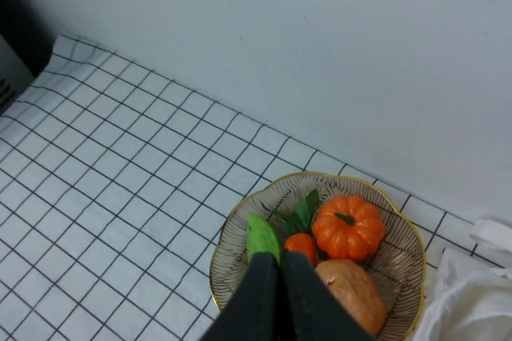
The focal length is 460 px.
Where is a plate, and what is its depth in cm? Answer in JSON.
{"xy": [410, 239], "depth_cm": 52.6}
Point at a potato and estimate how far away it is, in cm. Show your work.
Position in the image: (352, 292)
Edges: (329, 260), (383, 323)
Size in the image = √((383 − 329)² + (323 − 260)²) = 83 px
Physical size ≈ 8.5 cm
Distance = focal length × physical size / size in the image = 460 × 8.5 / 83 = 47.1 cm
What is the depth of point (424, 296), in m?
0.494
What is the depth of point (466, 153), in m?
0.447
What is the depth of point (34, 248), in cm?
69.3
